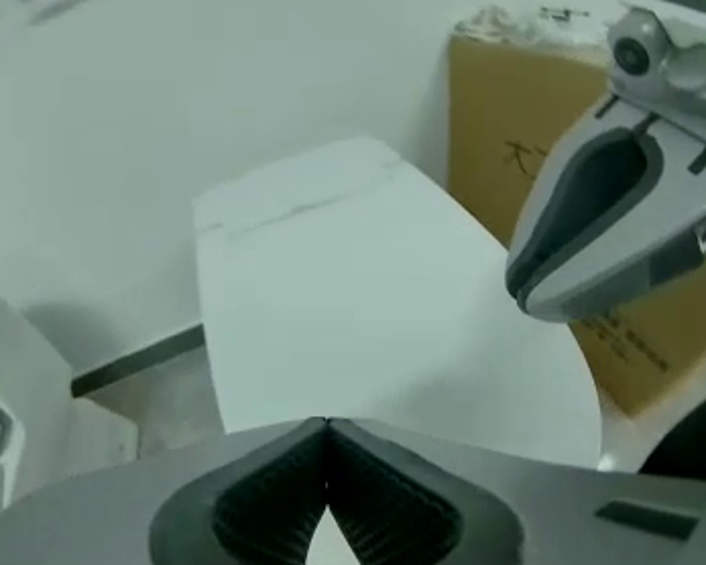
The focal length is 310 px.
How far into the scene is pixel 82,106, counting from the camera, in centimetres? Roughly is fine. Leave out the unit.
40
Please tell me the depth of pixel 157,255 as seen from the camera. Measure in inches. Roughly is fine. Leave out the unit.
26
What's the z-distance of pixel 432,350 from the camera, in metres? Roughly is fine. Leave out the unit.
0.31
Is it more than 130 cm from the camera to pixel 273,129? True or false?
false
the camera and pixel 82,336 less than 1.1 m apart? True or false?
true
